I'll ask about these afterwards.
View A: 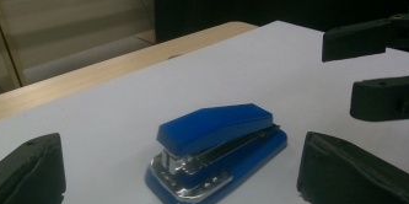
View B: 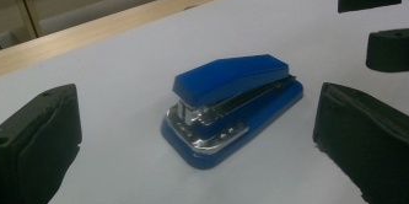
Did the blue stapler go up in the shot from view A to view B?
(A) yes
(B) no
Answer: A
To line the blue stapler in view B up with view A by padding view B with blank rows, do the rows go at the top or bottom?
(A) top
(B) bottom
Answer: A
